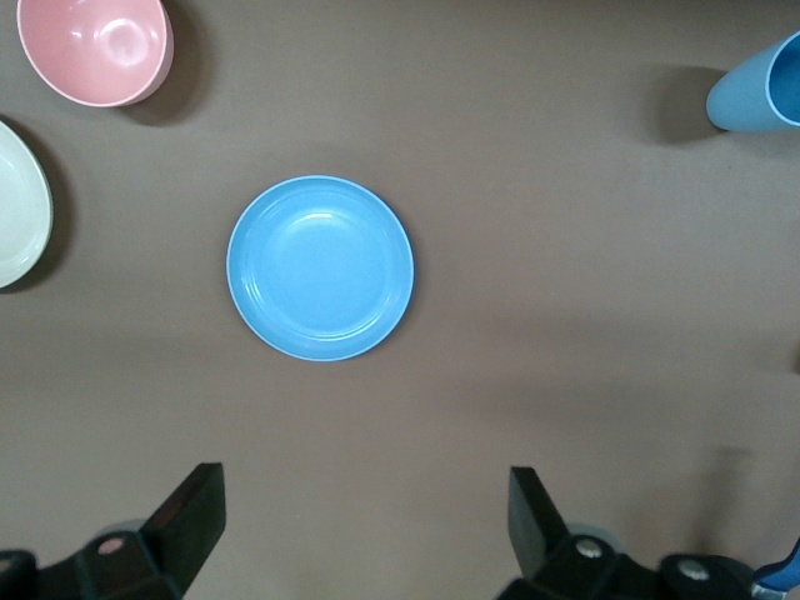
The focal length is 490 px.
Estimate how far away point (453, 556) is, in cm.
60.9
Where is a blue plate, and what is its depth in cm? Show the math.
Location: (320, 263)
Edges: (228, 268), (413, 268)
Apparent span = 413 − 228 = 185 px
True span ≈ 20.0 cm
Depth = focal length × true span ÷ apparent span = 490 × 20.0 ÷ 185 = 53.0 cm
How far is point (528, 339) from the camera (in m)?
0.550
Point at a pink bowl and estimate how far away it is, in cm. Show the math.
Location: (101, 53)
Edges: (26, 53), (171, 53)
Apparent span = 171 − 26 = 145 px
True span ≈ 13.4 cm
Depth = focal length × true span ÷ apparent span = 490 × 13.4 ÷ 145 = 45.3 cm
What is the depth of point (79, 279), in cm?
54.3
